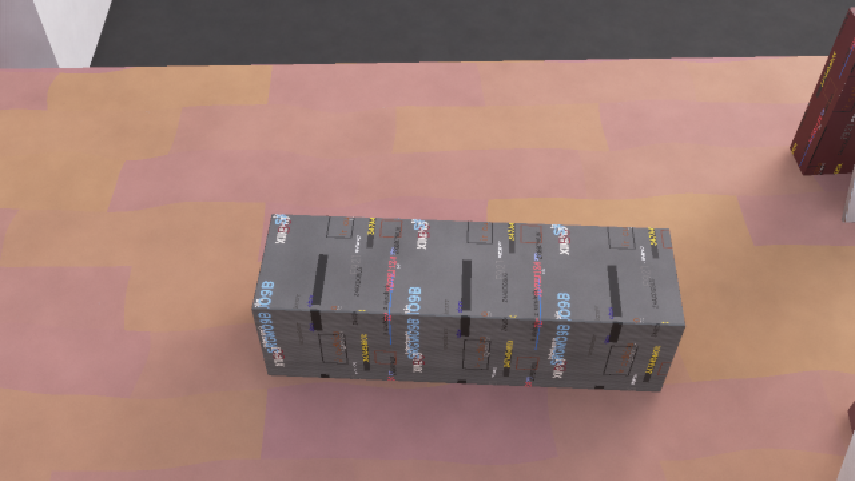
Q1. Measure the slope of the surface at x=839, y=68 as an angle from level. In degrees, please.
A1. 90°

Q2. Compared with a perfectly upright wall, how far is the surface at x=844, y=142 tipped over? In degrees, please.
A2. 0°

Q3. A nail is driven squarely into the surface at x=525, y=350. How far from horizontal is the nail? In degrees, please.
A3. 0°

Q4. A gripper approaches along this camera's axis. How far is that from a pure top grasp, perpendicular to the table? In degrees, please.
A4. 40°

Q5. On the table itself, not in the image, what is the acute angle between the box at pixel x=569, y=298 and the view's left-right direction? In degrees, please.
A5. 3°

